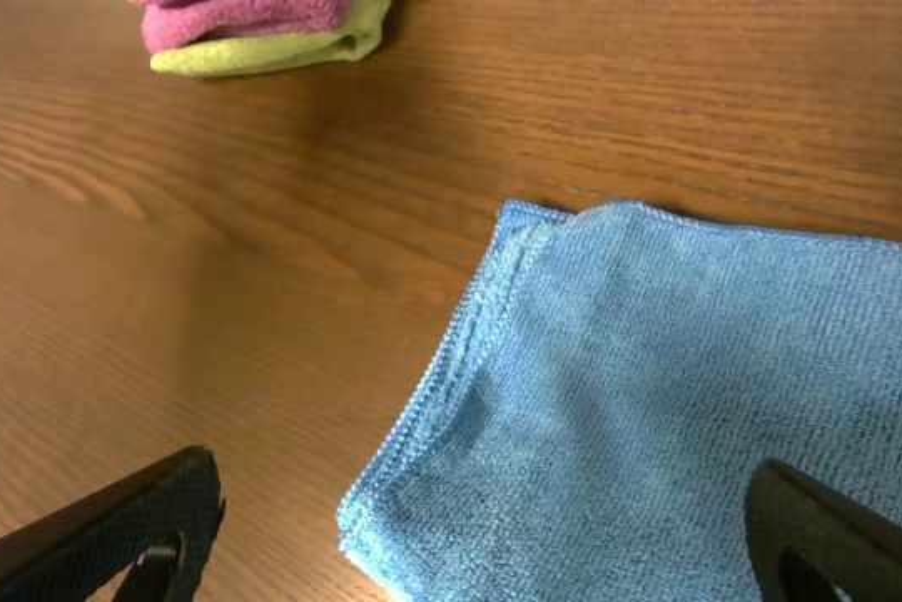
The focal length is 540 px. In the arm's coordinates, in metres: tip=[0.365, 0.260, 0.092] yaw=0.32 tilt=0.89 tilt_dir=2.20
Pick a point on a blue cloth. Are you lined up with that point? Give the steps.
Blue cloth: pixel (675, 348)
Where the gripper would land, going straight down: (564, 510)
Gap right in the picture ≈ 0.035 m
Gap up in the picture ≈ 0.045 m
Picture right, in the arm's axes = (cos(yaw), sin(yaw)) = (cos(0.32), sin(0.32)) = (0.949, 0.315)
Picture up, in the arm's axes = (-sin(yaw), cos(yaw)) = (-0.315, 0.949)
Move = gap right * picture right + gap up * picture up = 0.035 * (0.949, 0.315) + 0.045 * (-0.315, 0.949) = (0.019, 0.054) m
New position = tip + move = (0.365, 0.260) + (0.019, 0.054) = (0.384, 0.314) m
Length of the move = sqrt(0.019^2 + 0.054^2) = 0.057 m
Lined up (within 0.02 m)? 0.057 >= 0.02, so no
